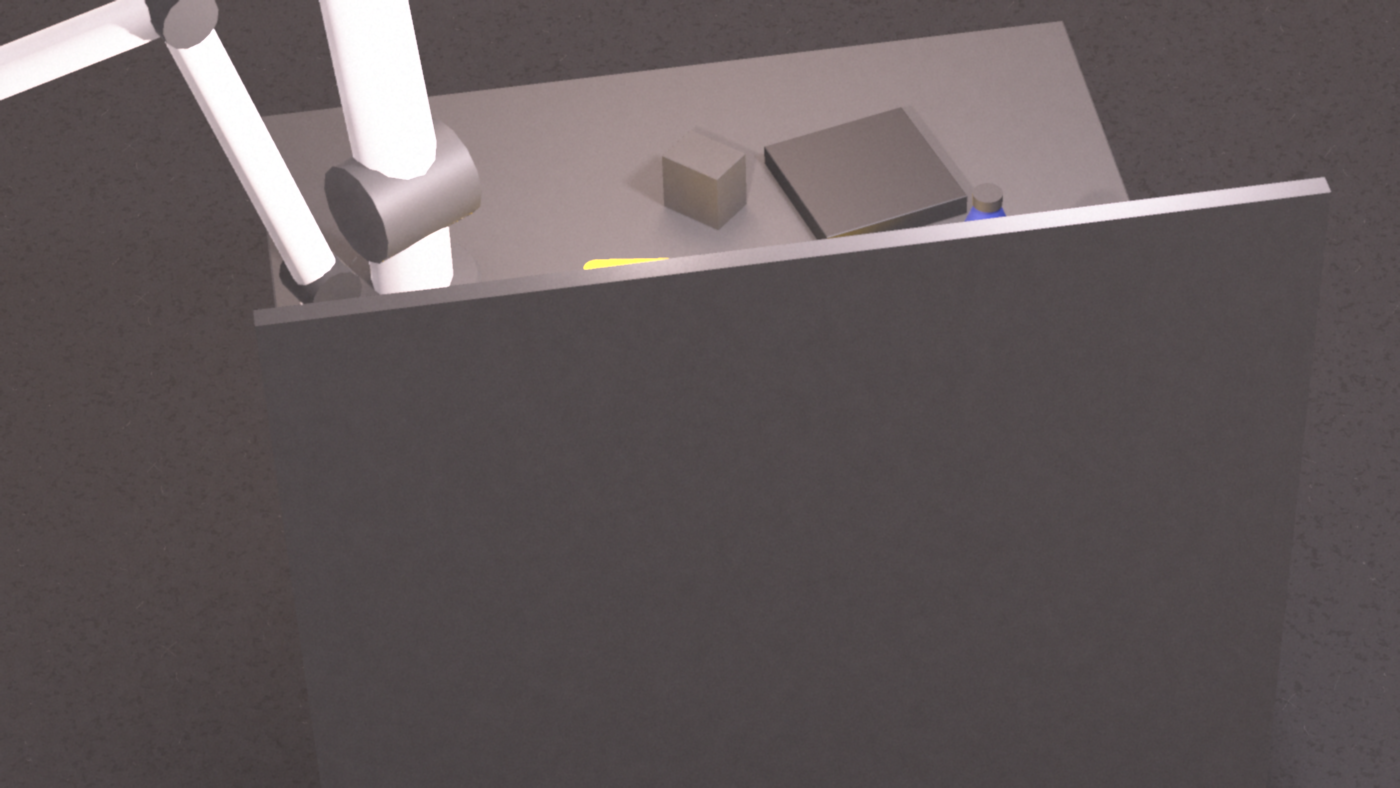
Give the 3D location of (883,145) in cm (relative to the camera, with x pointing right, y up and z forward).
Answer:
(19.3, 26.1, 403.6)

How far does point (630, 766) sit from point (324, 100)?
1.805 metres

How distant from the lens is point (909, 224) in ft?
13.011

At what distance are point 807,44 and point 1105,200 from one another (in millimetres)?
1307

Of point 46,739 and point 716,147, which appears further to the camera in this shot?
point 46,739

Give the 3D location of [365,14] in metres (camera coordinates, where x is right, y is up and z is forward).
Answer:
(-0.318, 0.360, 3.647)

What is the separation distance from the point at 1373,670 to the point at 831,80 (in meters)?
0.928

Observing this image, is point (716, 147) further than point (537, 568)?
Yes

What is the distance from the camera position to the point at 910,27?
526.8 centimetres

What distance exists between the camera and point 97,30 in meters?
3.405

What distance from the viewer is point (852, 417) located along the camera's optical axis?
3342mm

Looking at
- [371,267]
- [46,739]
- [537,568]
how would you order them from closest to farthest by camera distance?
[537,568], [371,267], [46,739]

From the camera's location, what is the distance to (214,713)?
14.344 ft

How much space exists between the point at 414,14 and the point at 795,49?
0.535 m

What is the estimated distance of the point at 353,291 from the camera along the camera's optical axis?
372.0 cm

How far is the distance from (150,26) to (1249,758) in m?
1.272

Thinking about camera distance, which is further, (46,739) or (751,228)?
(46,739)

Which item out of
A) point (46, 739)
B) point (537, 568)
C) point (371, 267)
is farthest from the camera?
point (46, 739)

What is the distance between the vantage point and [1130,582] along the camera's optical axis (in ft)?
11.615

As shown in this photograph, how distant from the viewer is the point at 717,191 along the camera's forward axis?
3.945 meters

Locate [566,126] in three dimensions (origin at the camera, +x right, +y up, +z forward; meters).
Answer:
(-0.143, 0.287, 4.114)

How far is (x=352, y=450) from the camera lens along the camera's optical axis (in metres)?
3.276

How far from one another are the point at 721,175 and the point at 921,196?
0.211 metres
